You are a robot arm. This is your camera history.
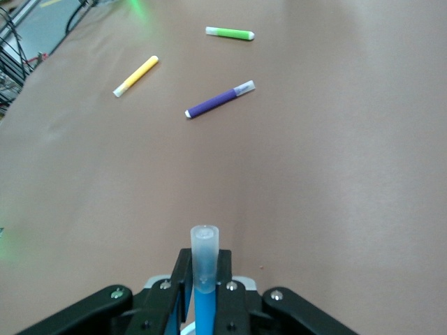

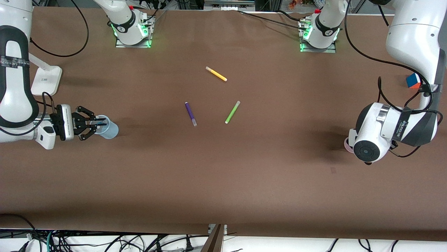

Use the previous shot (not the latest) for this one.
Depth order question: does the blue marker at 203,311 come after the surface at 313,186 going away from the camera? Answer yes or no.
no

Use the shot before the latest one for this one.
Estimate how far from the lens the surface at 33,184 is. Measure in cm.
approx. 54.6 centimeters

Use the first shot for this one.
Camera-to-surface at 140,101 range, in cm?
approx. 57.6 centimeters

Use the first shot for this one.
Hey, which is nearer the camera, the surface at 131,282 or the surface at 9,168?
the surface at 131,282

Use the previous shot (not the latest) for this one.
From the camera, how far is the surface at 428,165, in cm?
approx. 31.6 centimeters

